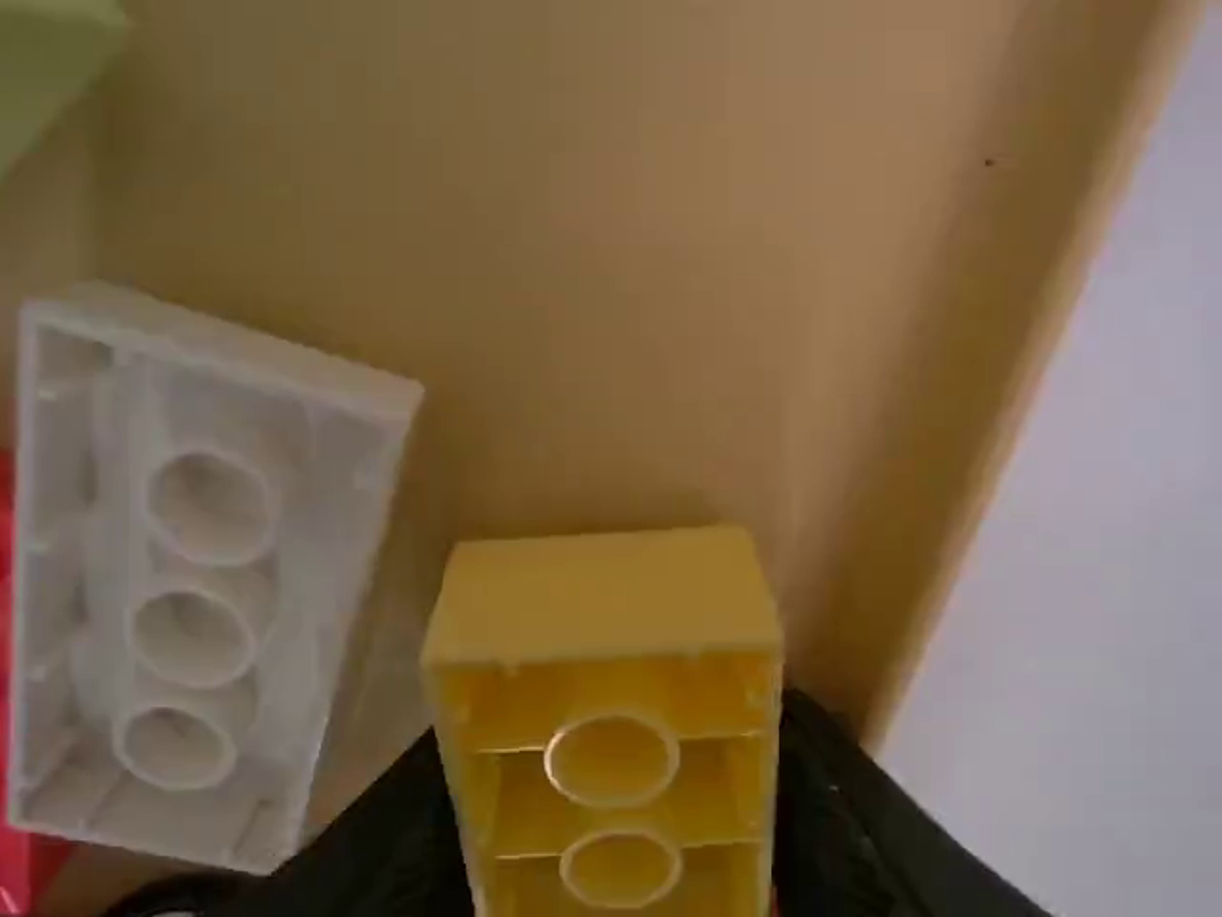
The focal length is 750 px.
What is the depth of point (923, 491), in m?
0.085
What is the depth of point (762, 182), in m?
0.071
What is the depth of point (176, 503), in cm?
7.4
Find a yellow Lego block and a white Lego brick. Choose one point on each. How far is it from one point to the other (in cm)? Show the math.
Yellow Lego block: pixel (608, 598), depth ≈ 7.2 cm
White Lego brick: pixel (207, 575), depth ≈ 7.6 cm
Offset across the image ≈ 4.1 cm
Depth offset = 7.6 - 7.2 = 0.4 cm
Straight-line distance = √(offset across the image² + depth offset²) = √(4.1² + 0.4²) = 4.1 cm
